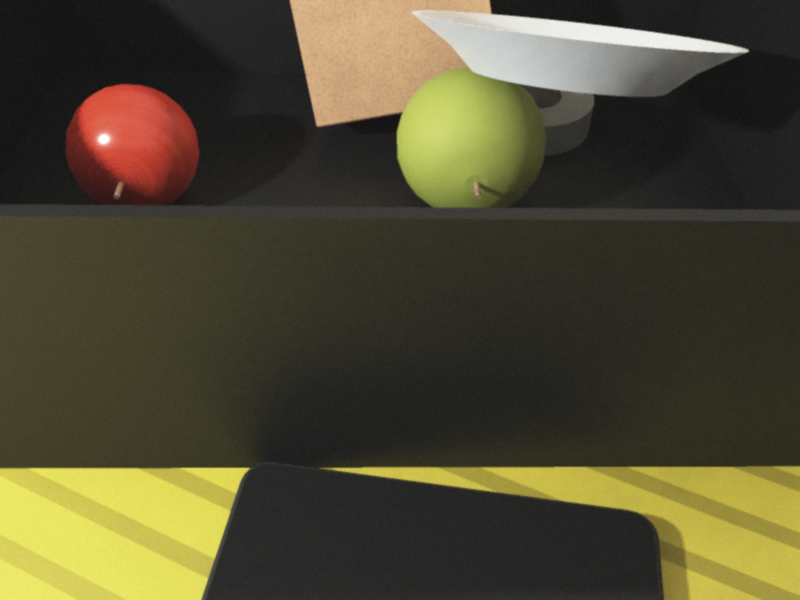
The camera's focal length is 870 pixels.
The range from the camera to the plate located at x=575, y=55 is 13 in.
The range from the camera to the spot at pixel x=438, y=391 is 12 in.
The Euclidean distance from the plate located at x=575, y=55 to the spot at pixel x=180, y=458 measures 8 in.
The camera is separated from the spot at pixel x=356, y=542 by 12 in.
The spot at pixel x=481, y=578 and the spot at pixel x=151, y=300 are 6 in apart.
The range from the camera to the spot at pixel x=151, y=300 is 11 in.
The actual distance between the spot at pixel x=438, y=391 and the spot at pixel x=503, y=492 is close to 2 in.
